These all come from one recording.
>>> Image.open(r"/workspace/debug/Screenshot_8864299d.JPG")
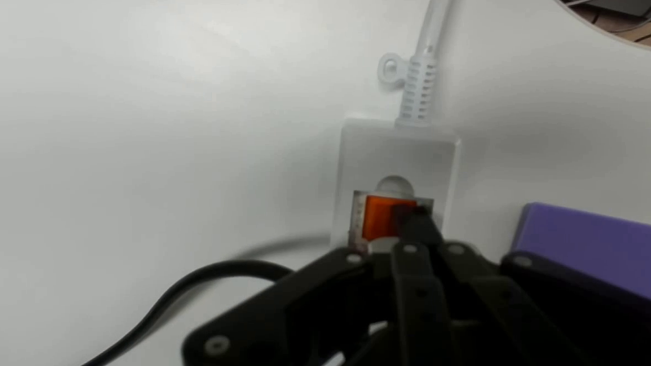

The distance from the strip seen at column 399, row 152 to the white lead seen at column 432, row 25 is 5.5 cm.
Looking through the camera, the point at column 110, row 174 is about 21.4 cm away.
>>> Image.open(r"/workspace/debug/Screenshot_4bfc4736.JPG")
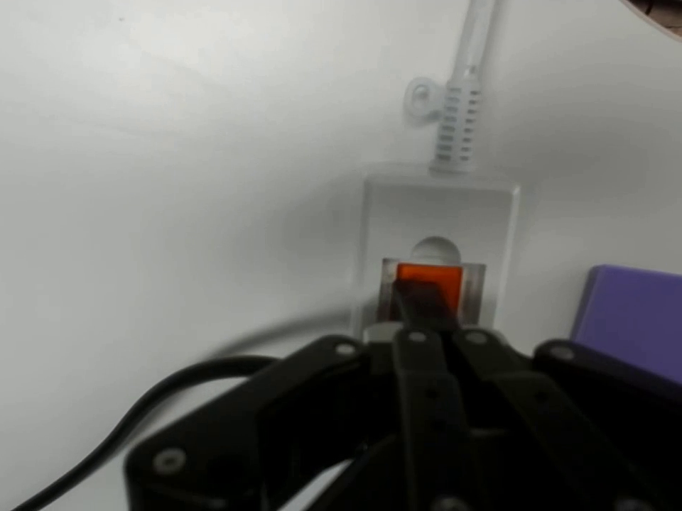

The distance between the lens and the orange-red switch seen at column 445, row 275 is 16.5 cm.
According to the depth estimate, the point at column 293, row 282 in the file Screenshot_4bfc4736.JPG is 20.8 cm from the camera.
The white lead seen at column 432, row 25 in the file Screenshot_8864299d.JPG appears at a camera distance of 16.6 cm.
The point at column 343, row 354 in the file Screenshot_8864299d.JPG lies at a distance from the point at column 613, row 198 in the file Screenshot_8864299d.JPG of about 16.1 cm.
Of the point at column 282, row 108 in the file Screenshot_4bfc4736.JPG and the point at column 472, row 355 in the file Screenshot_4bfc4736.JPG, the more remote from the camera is the point at column 282, row 108 in the file Screenshot_4bfc4736.JPG.
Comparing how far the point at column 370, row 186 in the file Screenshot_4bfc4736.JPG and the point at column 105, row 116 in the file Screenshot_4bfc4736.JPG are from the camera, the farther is the point at column 105, row 116 in the file Screenshot_4bfc4736.JPG.
